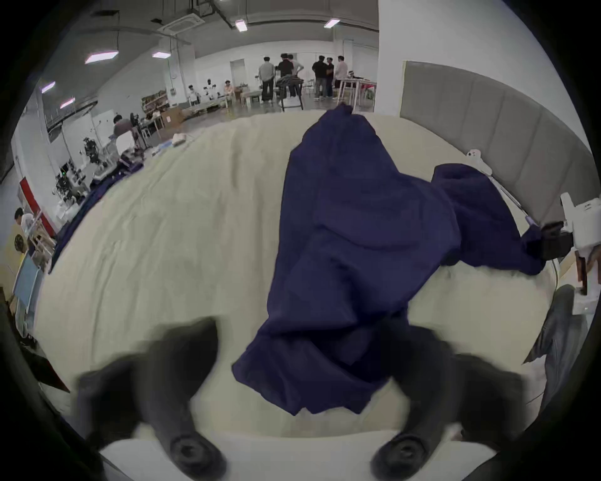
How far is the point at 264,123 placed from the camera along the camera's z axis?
2.171 ft

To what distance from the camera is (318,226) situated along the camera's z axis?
0.183 m

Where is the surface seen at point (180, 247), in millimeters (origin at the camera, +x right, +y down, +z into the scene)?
(-186, 10, 236)

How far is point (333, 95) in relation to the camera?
15.001ft

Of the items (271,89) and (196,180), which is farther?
(271,89)

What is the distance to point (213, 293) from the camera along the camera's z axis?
0.630ft

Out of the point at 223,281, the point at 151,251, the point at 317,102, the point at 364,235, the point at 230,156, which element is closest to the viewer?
the point at 364,235

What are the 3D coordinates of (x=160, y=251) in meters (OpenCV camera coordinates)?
(-0.230, 0.016, 0.234)

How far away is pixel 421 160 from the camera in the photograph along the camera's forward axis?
1.323 ft

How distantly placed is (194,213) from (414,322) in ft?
1.203

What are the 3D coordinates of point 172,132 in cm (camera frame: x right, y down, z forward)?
(-377.7, -319.7, 369.8)

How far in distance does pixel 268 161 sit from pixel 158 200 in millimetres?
286

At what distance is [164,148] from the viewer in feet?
2.159

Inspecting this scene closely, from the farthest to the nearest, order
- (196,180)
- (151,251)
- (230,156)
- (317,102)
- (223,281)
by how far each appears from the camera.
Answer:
(317,102) → (230,156) → (196,180) → (151,251) → (223,281)

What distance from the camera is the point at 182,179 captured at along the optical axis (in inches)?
14.71

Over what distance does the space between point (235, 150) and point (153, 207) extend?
0.919ft

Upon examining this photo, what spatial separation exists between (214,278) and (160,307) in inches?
3.59

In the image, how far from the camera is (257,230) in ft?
0.823

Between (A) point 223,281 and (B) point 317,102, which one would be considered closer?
(A) point 223,281

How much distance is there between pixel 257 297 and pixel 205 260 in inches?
3.76

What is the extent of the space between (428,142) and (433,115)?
0.231 m

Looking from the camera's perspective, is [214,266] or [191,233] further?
[191,233]

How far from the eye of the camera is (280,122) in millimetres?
644
